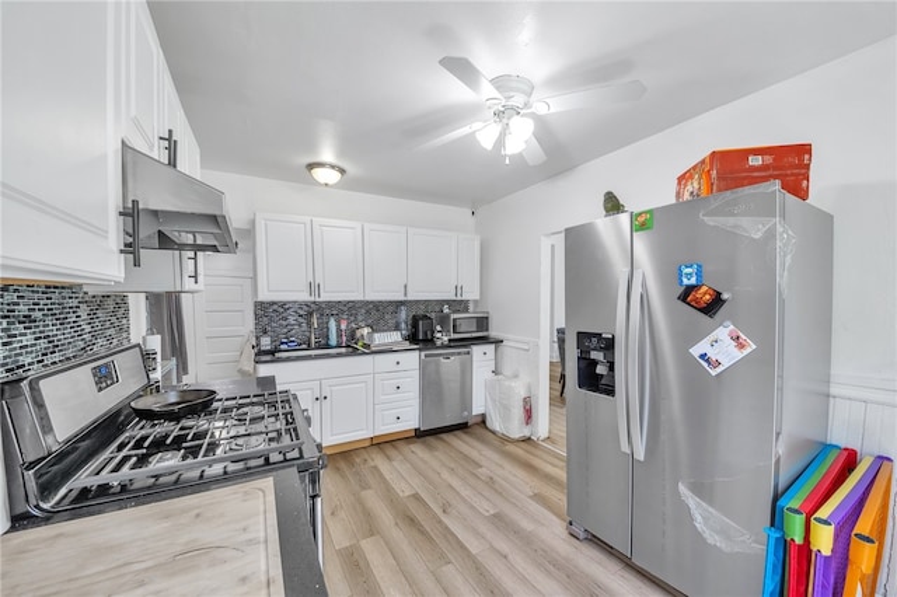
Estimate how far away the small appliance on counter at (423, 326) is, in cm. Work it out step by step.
Edge pixels: (422, 313), (422, 342)
Physical span ≈ 31.5 cm
Apparent span = 342 - 313 = 29 px
Focal length ≈ 350 px
Distance = focal length × physical span / apparent span = 350 × 31.5 / 29 = 380.2 cm
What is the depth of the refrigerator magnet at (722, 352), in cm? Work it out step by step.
Edge pixels: (700, 364), (743, 332)
Physical span ≈ 21.2 cm
Apparent span = √((743 - 700)² + (364 - 332)²) = 54 px
Distance = focal length × physical span / apparent span = 350 × 21.2 / 54 = 137.4 cm
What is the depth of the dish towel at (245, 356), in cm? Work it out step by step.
Edge pixels: (250, 331), (250, 376)
Physical span ≈ 38.4 cm
Apparent span = 376 - 331 = 45 px
Distance = focal length × physical span / apparent span = 350 × 38.4 / 45 = 298.7 cm
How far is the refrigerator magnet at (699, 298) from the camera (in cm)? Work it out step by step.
Edge pixels: (683, 287), (720, 309)
Physical span ≈ 17.8 cm
Apparent span = √((720 - 683)² + (309 - 287)²) = 43 px
Distance = focal length × physical span / apparent span = 350 × 17.8 / 43 = 144.9 cm
